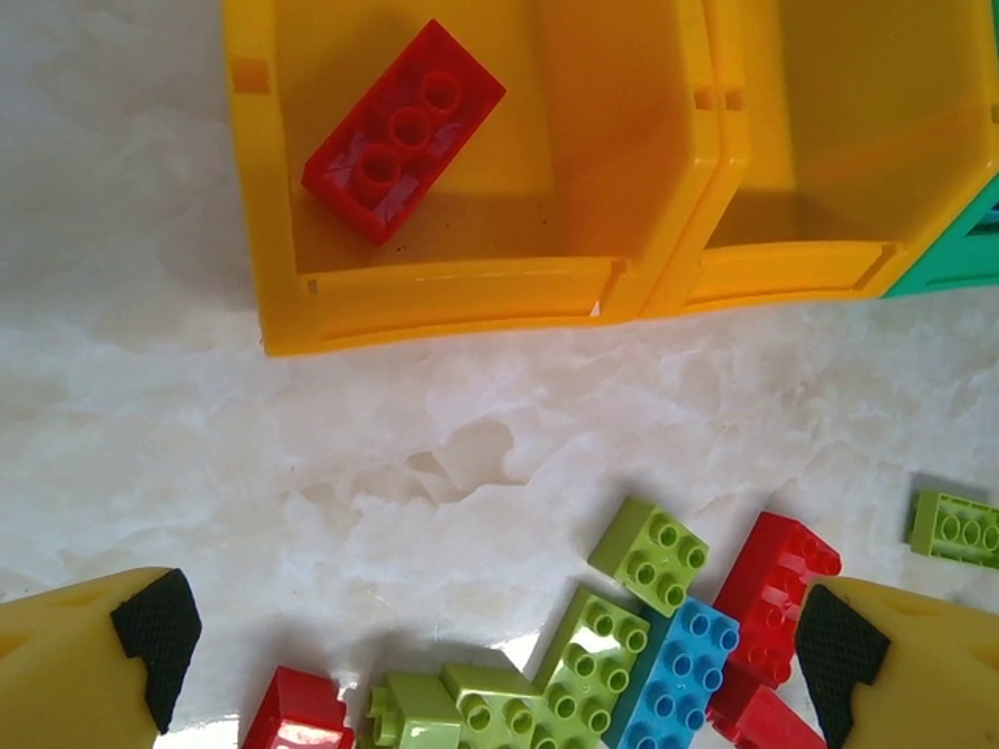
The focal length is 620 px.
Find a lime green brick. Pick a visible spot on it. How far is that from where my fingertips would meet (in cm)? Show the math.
Where the fingertips would meet: pixel (494, 603), depth ~ 9.4 cm
Lime green brick: pixel (648, 550), depth ~ 22.7 cm
Forward = object depth - fingertip depth = 22.7 - 9.4 = 13.3 cm
Right of the fingertips ~ 5.8 cm
Down from the fingertips ~ 2.9 cm
Total distance = sqrt(forward**2 + right**2 + down**2) = sqrt(13.3**2 + 5.8**2 + 2.9**2) = 14.8 cm
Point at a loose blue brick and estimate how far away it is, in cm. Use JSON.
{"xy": [679, 671], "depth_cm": 23.1}
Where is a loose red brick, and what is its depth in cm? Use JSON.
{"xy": [775, 576], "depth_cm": 25.0}
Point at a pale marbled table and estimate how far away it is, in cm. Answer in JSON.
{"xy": [186, 408], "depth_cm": 18.9}
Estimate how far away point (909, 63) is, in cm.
22.0
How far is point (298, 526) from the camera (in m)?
0.20
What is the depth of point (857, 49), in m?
0.24
